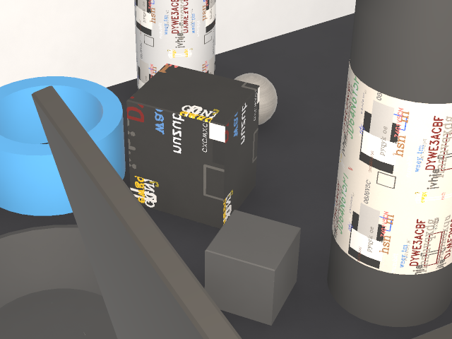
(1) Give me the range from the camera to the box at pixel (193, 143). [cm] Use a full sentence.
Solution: From the lens, the box at pixel (193, 143) is about 60.3 cm away.
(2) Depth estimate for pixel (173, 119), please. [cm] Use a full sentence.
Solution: Pixel (173, 119) lies at roughly 59.9 cm from the camera.
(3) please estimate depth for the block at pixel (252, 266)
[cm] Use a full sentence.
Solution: The z-distance from the camera to the block at pixel (252, 266) is 53.9 cm.
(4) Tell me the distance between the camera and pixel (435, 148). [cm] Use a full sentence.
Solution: By my estimate, pixel (435, 148) is 48.9 cm from the camera.
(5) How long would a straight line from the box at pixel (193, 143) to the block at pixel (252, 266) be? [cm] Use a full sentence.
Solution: In the real scene, the box at pixel (193, 143) and the block at pixel (252, 266) are separated by 10.1 cm, point to point.
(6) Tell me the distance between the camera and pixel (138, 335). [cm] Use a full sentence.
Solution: The estimated depth of pixel (138, 335) from the camera is 35.8 cm.
